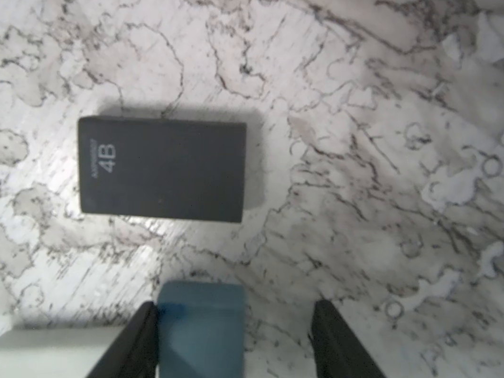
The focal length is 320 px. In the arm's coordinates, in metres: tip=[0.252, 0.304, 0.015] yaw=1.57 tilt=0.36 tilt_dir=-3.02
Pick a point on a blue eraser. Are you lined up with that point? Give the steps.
Blue eraser: pixel (202, 349)
Going straight down, the gripper lands at: (239, 325)
Gap right in the picture ~ -0.010 m
Gap up in the picture ~ -0.002 m
Picture right, in the arm's axes = (cos(yaw), sin(yaw)) = (cos(1.57), sin(1.57)) = (0.001, 1.000)
Picture up, in the arm's axes = (-sin(yaw), cos(yaw)) = (-1.000, 0.001)
Move = gap right * picture right + gap up * picture up = -0.010 * (0.001, 1.000) + (-0.002) * (-1.000, 0.001) = (0.002, -0.010) m
Goal = tip + move = (0.252, 0.304) + (0.002, -0.010) = (0.254, 0.294) m
Distance to move = sqrt(0.002**2 + (-0.010)**2) = 0.010 m
Lined up (within 0.02 m)? 0.010 < 0.02, so yes
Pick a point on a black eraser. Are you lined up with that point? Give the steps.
Black eraser: pixel (162, 169)
Going straight down, the gripper lands at: (239, 325)
Gap right in the picture ~ -0.022 m
Gap up in the picture ~ 0.044 m
Picture right, in the arm's axes = (cos(yaw), sin(yaw)) = (cos(1.57), sin(1.57)) = (0.001, 1.000)
Picture up, in the arm's axes = (-sin(yaw), cos(yaw)) = (-1.000, 0.001)
Move = gap right * picture right + gap up * picture up = -0.022 * (0.001, 1.000) + 0.044 * (-1.000, 0.001) = (-0.044, -0.022) m
Goal = tip + move = (0.252, 0.304) + (-0.044, -0.022) = (0.208, 0.282) m
Distance to move = sqrt((-0.044)**2 + (-0.022)**2) = 0.049 m
Lined up (within 0.02 m)? 0.049 >= 0.02, so no
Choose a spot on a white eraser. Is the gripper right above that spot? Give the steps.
White eraser: pixel (50, 364)
Going straight down, the gripper lands at: (239, 325)
Gap right in the picture ~ -0.059 m
Gap up in the picture ~ -0.014 m
Picture right, in the arm's axes = (cos(yaw), sin(yaw)) = (cos(1.57), sin(1.57)) = (0.001, 1.000)
Picture up, in the arm's axes = (-sin(yaw), cos(yaw)) = (-1.000, 0.001)
Move = gap right * picture right + gap up * picture up = -0.059 * (0.001, 1.000) + (-0.014) * (-1.000, 0.001) = (0.014, -0.059) m
Goal = tip + move = (0.252, 0.304) + (0.014, -0.059) = (0.266, 0.245) m
Distance to move = sqrt(0.014**2 + (-0.059)**2) = 0.061 m
Lined up (within 0.02 m)? 0.061 >= 0.02, so no
